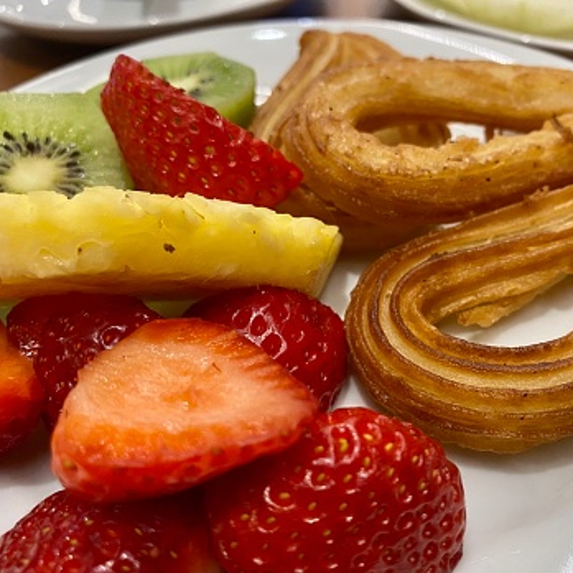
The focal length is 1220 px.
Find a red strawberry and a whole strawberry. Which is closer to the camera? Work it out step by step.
Red strawberry: pixel (173, 410), depth ≈ 18.8 cm
Whole strawberry: pixel (188, 142), depth ≈ 23.5 cm
Depths: 18.8 < 23.5
Answer: red strawberry
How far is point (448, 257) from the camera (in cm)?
23.5
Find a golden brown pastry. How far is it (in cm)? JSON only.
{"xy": [463, 167], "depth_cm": 24.1}
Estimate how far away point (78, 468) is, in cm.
18.3
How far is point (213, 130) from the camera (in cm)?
23.4
